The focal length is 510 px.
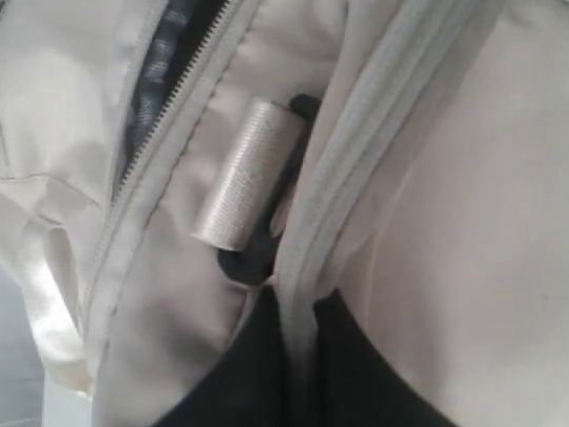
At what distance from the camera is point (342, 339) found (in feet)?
0.302

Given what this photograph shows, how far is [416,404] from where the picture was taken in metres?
0.074

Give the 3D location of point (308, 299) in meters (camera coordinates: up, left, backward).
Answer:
(-0.017, -0.005, -0.104)

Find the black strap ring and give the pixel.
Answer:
(259, 247)

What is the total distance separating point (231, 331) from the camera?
0.408 feet

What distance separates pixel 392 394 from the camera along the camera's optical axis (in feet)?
0.251

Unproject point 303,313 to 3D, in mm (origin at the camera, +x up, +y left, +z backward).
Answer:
(-20, -4, -103)

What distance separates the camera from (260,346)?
9.0cm

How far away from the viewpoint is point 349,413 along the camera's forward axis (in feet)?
0.234

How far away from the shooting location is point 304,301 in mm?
104

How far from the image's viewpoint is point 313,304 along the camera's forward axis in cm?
10.6
